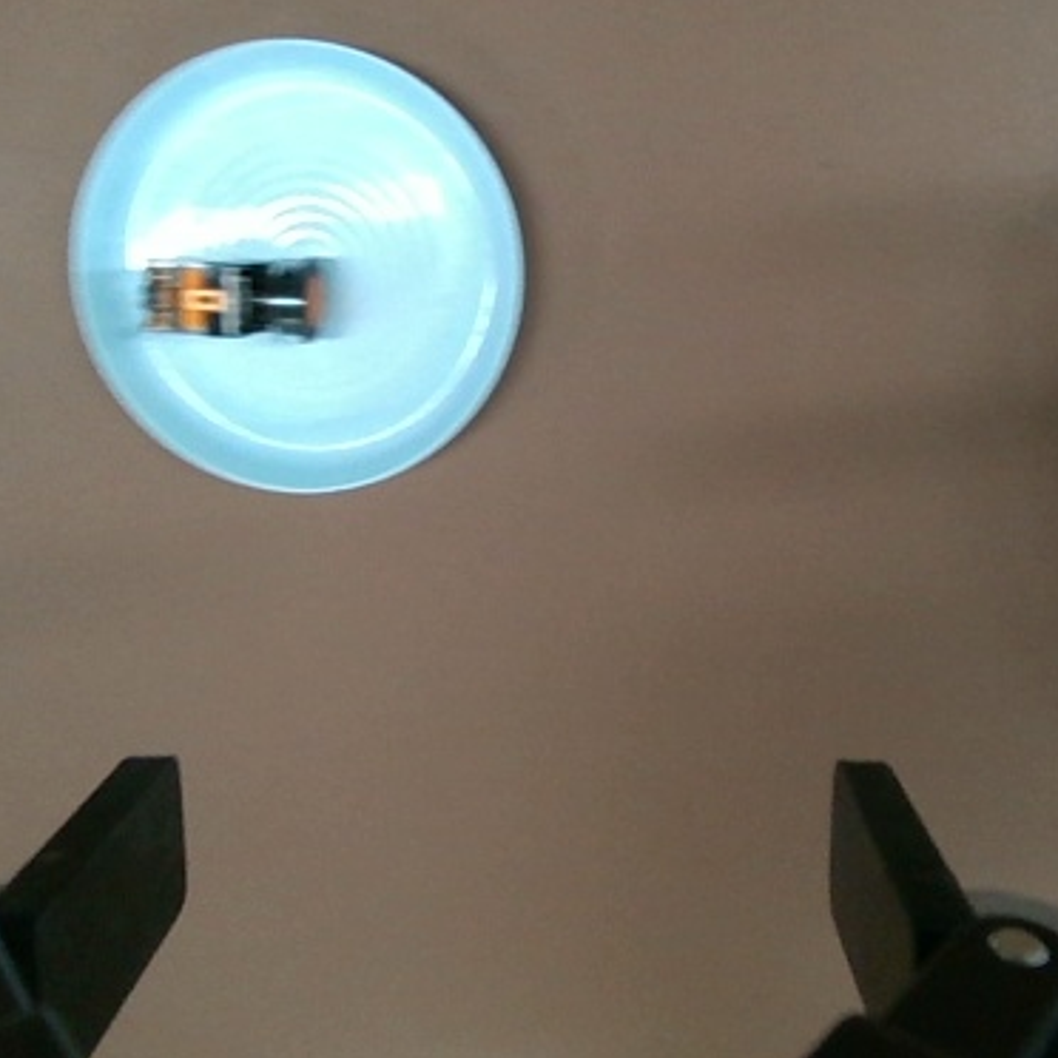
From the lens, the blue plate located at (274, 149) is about 0.455 meters away.
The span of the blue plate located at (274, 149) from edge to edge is 0.186 meters.
